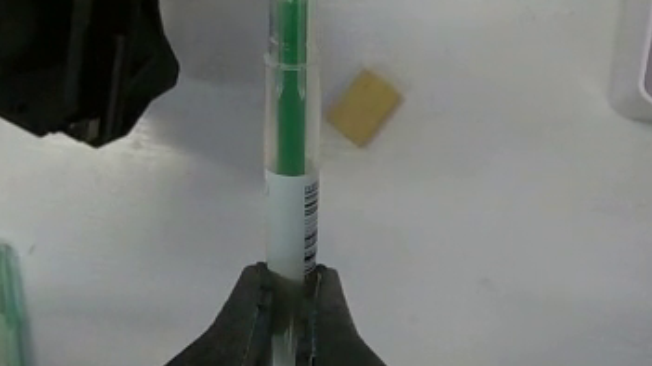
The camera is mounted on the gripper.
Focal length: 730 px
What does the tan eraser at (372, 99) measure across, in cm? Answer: 3.1 cm or so.
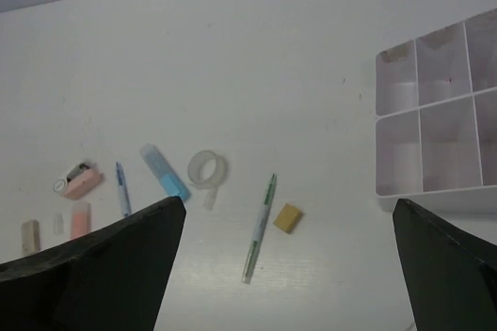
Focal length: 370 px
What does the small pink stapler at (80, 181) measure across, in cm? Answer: 4.1 cm or so.
